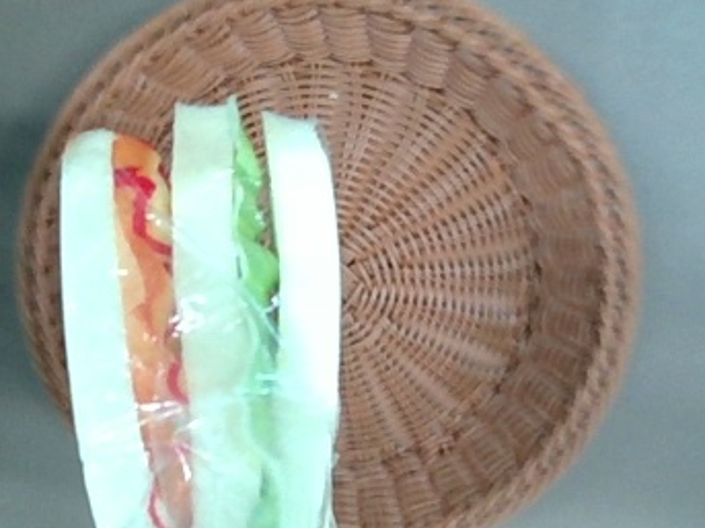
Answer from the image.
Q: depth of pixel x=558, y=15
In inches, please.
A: 15.5
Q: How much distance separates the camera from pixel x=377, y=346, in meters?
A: 0.423
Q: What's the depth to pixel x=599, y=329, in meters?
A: 0.379
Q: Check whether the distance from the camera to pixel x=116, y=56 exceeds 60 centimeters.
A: No
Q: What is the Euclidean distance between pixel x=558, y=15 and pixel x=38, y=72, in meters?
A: 0.260
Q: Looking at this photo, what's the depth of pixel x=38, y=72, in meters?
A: 0.404
